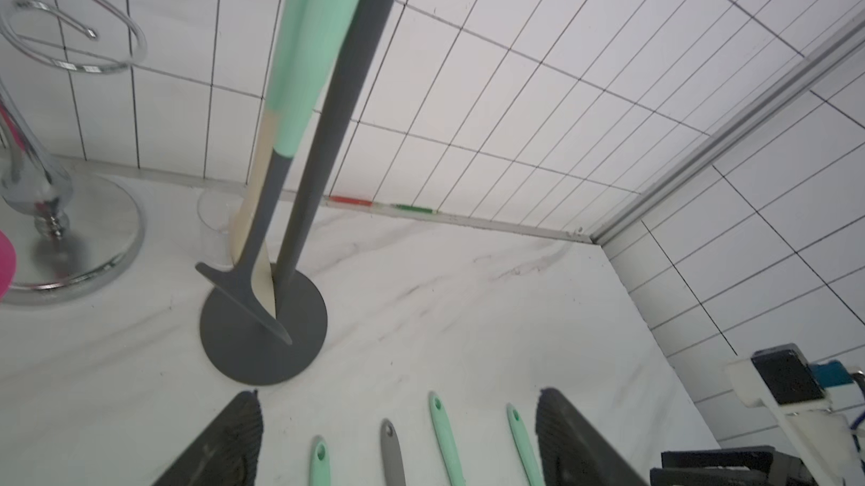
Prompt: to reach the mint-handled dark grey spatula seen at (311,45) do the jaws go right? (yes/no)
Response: no

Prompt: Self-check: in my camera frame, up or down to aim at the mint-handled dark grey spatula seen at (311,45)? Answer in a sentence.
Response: In image space, the end effector points at the mint-handled dark grey spatula seen at (311,45) after moving up.

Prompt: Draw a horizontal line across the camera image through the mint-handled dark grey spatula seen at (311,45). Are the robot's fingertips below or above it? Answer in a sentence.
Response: In the camera image, the robot's fingertips are below the mint-handled dark grey spatula seen at (311,45).

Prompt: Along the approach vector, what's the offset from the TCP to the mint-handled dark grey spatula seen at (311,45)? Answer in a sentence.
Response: Along where the gripper points, the separation between its tips and the mint-handled dark grey spatula seen at (311,45) is 0.108 metres.

